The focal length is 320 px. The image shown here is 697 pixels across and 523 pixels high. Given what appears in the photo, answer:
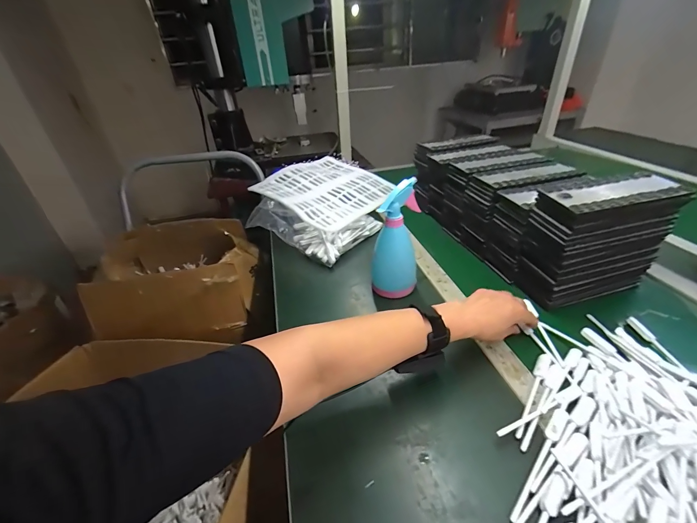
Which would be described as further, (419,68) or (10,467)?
(419,68)

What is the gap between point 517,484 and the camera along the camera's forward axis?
1.083ft

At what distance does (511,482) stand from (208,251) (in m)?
1.015

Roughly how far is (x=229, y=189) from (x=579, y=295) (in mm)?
1310

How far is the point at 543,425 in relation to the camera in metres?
0.372

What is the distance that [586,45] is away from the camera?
184.1 centimetres

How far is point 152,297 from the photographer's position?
0.765m

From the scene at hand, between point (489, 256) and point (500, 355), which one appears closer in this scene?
point (500, 355)

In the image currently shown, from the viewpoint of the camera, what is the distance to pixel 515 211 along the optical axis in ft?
1.814

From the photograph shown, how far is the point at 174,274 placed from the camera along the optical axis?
761 millimetres

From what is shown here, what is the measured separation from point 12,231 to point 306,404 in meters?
1.832

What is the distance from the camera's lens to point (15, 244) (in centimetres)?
142.6

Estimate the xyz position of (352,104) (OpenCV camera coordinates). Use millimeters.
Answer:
(29, -1202, 2429)

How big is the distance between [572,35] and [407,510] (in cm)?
158.1

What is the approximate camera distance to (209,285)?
0.768m

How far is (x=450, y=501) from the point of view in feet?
1.066

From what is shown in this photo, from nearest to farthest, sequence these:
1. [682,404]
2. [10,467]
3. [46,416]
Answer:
[10,467]
[46,416]
[682,404]

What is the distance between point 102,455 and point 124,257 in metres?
1.006

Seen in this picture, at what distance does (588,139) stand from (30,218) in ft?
8.159

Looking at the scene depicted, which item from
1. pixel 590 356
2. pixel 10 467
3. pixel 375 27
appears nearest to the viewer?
pixel 10 467

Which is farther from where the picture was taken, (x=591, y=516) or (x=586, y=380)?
(x=586, y=380)

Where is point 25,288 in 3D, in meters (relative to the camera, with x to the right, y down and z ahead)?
(-1.114, 0.094, 1.097)

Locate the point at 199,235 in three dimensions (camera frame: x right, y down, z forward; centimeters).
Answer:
(-46.8, -8.1, 99.8)
